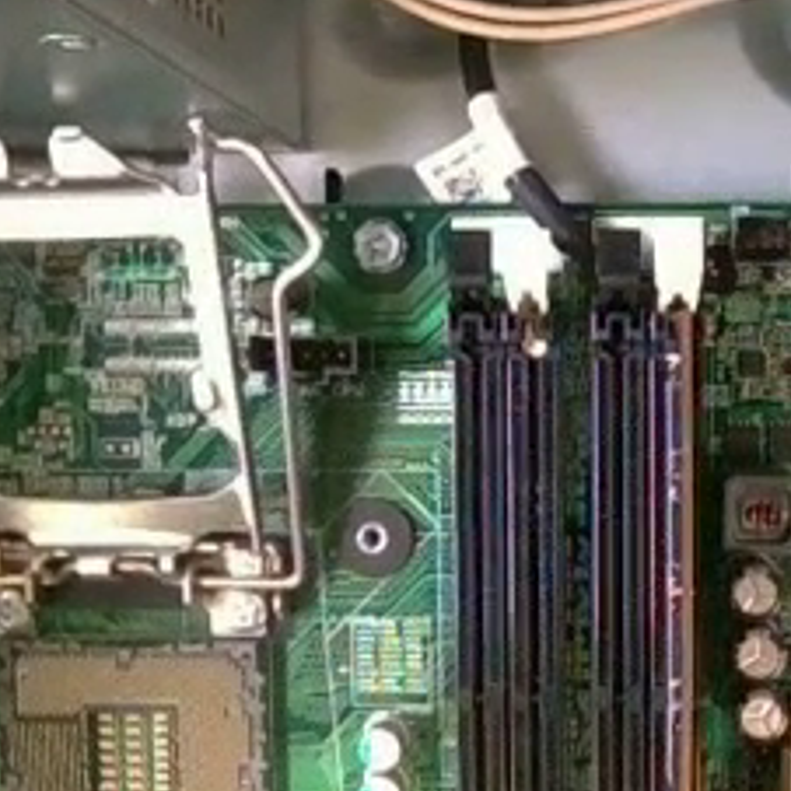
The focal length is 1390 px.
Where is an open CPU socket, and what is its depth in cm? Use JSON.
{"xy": [120, 785], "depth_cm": 21.3}
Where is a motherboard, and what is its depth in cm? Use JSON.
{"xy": [173, 680], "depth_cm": 21.0}
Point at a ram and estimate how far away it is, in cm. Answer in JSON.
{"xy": [680, 614], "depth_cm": 19.3}
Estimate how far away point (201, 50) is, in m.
0.16
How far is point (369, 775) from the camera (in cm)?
21.0
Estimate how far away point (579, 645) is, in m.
0.21
